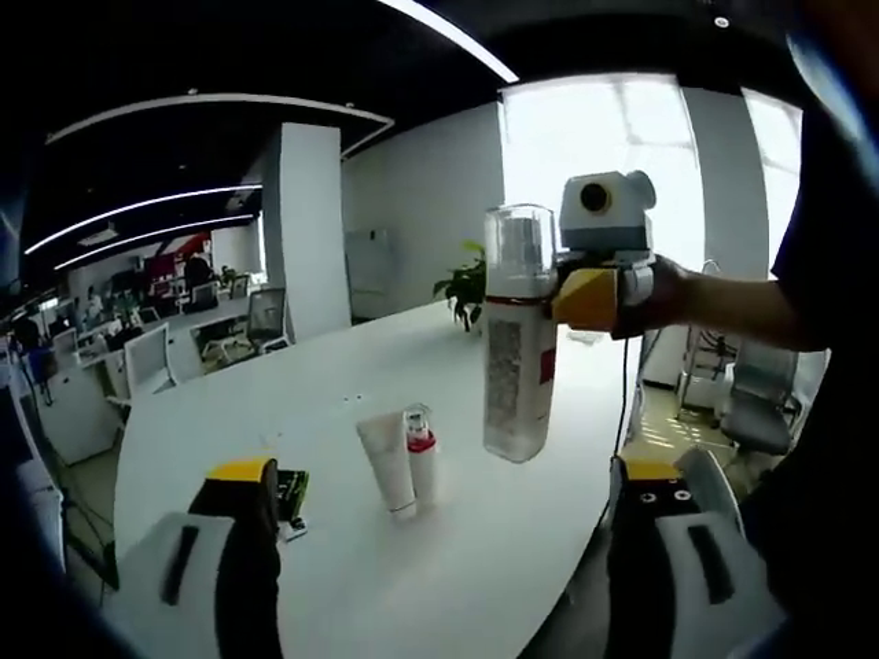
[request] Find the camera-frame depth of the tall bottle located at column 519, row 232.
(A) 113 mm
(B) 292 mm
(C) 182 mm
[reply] (A)
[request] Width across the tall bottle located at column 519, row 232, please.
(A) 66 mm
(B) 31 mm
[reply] (B)
